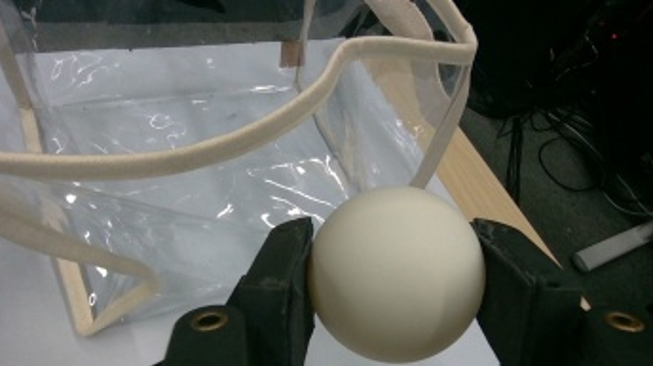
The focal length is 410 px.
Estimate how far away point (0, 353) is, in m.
0.24
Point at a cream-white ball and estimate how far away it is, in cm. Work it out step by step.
Location: (395, 274)
Edges: (310, 274), (485, 274)
Apparent span = 485 - 310 = 175 px
True span ≈ 3.7 cm
Distance = focal length * true span / apparent span = 410 * 3.7 / 175 = 8.7 cm
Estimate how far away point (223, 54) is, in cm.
43.4
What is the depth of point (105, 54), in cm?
38.4
